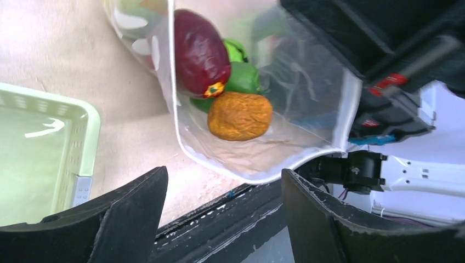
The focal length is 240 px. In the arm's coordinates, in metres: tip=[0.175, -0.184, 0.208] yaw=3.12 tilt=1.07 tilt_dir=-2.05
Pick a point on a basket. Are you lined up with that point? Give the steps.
Basket: pixel (49, 121)
Going straight down, the gripper lands at: (129, 158)
Offset right in the image ≈ -0.086 m
Offset up in the image ≈ 0.041 m
Image right, in the arm's axes = (cos(yaw), sin(yaw)) = (cos(3.12), sin(3.12)) = (-1.000, 0.022)
Image up, in the arm's axes = (-sin(yaw), cos(yaw)) = (-0.022, -1.000)
Move = offset right × image right + offset up × image up = -0.086 × (-1.000, 0.022) + 0.041 × (-0.022, -1.000) = (0.085, -0.043) m
Target = tip + move = (0.175, -0.184) + (0.085, -0.043) = (0.260, -0.227) m
Length of the move = √(0.085² + (-0.043)²) = 0.095 m
Lined up (within 0.02 m)? 0.095 ≥ 0.02, so no
